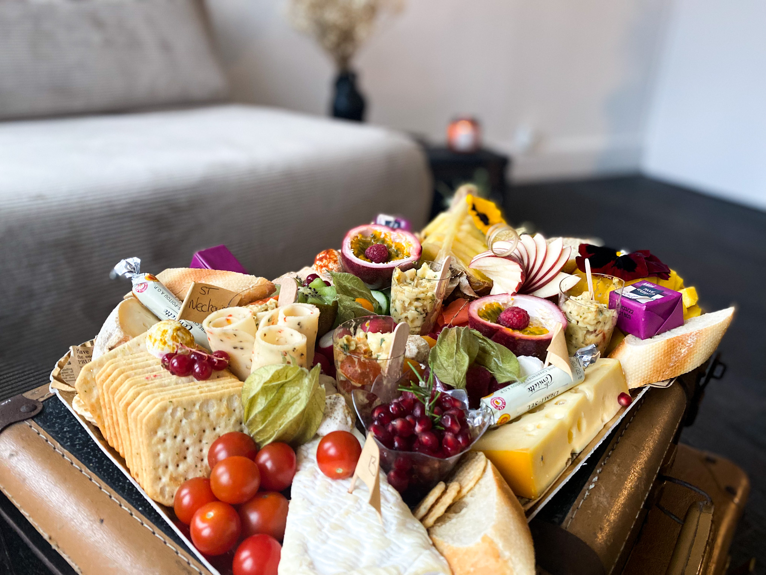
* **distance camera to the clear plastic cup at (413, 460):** 0.45 m
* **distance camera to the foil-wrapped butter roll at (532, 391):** 0.50 m
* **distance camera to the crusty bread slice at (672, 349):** 0.56 m
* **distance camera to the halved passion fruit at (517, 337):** 0.54 m
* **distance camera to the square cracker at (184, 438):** 0.47 m
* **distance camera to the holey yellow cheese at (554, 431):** 0.48 m
